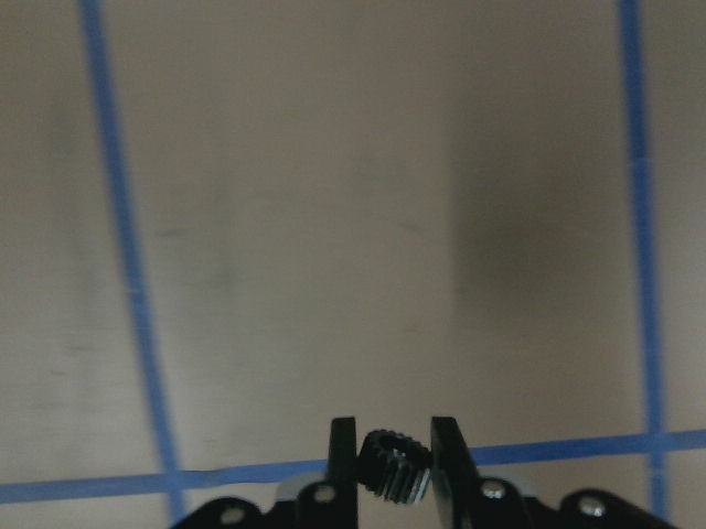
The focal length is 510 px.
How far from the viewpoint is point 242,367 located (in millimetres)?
245

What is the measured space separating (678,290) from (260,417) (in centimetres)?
20.9

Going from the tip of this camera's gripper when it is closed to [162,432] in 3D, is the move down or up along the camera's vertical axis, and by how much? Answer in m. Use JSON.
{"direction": "down", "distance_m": 0.024}

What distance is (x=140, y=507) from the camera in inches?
9.94

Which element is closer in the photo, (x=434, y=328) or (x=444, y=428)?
(x=444, y=428)

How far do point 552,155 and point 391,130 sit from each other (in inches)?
2.94

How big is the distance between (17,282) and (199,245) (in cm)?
8.7

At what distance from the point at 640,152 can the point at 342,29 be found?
147 mm

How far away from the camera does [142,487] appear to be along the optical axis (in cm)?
25.1

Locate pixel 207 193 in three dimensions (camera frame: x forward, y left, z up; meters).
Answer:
(0.235, 0.067, 0.033)

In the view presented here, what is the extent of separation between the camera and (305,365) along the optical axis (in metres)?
0.245

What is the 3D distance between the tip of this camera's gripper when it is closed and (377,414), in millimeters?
90

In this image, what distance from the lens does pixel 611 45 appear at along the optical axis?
22.9cm

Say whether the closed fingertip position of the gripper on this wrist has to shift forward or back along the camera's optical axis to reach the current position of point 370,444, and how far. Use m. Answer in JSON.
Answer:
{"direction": "back", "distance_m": 0.022}

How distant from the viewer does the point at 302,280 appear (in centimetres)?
24.0

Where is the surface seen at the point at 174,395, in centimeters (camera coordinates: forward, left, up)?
(24.6, 8.6, -6.3)

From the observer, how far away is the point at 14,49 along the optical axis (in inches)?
8.90

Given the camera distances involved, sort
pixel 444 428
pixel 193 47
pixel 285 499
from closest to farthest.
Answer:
pixel 285 499 → pixel 444 428 → pixel 193 47

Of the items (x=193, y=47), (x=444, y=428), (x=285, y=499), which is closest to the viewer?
(x=285, y=499)

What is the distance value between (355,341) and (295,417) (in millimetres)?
48

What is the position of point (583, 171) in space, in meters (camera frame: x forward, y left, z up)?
(0.236, -0.105, 0.043)

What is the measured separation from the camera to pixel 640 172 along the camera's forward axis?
9.29 inches

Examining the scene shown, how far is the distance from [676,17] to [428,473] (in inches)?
9.08

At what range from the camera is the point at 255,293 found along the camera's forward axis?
241 millimetres

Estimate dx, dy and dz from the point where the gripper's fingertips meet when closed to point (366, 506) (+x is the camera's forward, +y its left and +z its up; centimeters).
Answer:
(-5.2, 0.9, 0.7)

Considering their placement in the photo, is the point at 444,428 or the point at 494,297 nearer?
the point at 444,428
